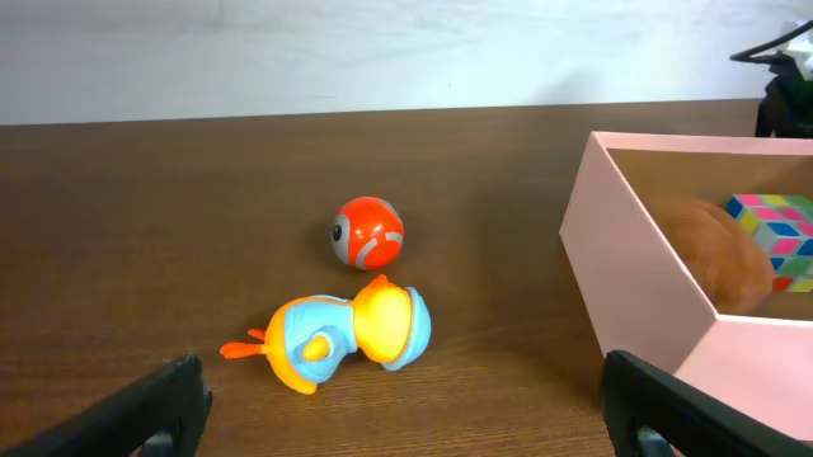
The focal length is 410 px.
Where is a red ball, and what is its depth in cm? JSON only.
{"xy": [369, 226], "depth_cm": 31.1}
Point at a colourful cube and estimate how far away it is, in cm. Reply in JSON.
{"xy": [775, 216], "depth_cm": 31.0}
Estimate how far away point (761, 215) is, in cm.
31.1
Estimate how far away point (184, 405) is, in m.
0.086
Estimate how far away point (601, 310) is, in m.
0.288
